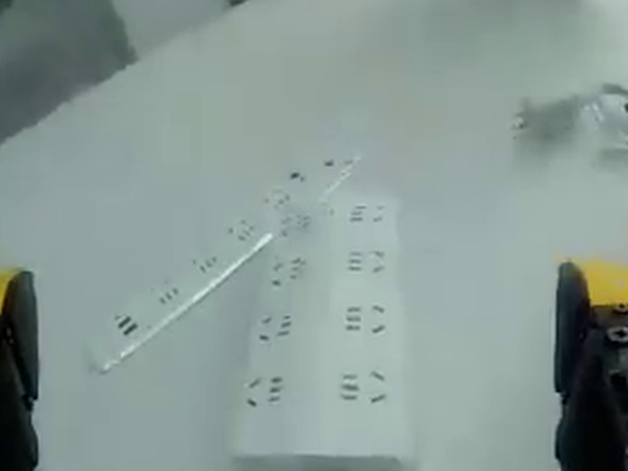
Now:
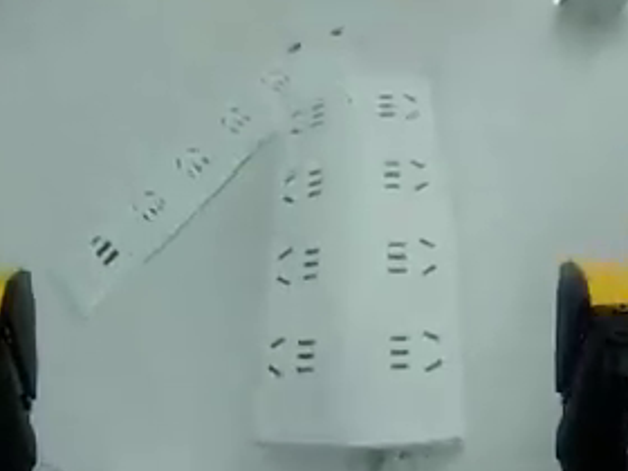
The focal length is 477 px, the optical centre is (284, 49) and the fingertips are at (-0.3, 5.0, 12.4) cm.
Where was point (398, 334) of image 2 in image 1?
[350, 373]
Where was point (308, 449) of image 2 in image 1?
[272, 465]
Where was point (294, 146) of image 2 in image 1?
[283, 244]
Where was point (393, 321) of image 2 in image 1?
[346, 364]
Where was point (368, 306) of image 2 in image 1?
[327, 353]
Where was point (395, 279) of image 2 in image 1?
[351, 334]
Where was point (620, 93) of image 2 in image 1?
[567, 194]
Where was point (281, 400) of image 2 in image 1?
[253, 423]
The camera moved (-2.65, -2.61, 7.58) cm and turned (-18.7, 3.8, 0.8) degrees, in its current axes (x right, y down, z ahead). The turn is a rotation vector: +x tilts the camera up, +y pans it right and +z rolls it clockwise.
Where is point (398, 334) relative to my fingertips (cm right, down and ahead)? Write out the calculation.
In image 1: (350, 373)
Lens distortion: too large to triangulate
Depth by eye ≈ 16.7 cm
Right of the camera ≈ 4.7 cm
Down from the camera ≈ 11.7 cm
Offset = (right, down, depth) - fingertips = (4.7, 11.7, 16.7) - (-0.3, 5.0, 12.4) = (5.0, 6.7, 4.3) cm
Would the fingertips close on that exact spot? no
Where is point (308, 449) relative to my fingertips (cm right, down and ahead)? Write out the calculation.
In image 1: (272, 465)
Lens distortion: significant, but it mostly cancels in the depth
Without the rotation = (272, 465) rotated by (18.7, -3.8, -0.8) degrees = (249, 247)
Disparity in y = 247 - 449 = -202 px
Pixels from centre = 247 - 49 = 198 px
Depth = (focal length * move down - pixels from centre * move ahead) / disparity = (477 * (-2.61) - 198 * 7.58) / (-202) = (-1244.97 - 1500.84) / (-202) = -2745.81 / (-202) = 13.6 cm
Right of the camera ≈ 0.9 cm
Down from the camera ≈ 15.5 cm
Offset = (right, down, depth) - fingertips = (0.9, 15.5, 13.6) - (-0.3, 5.0, 12.4) = (1.2, 10.5, 1.2) cm
Would the fingertips close on that exact spot? no
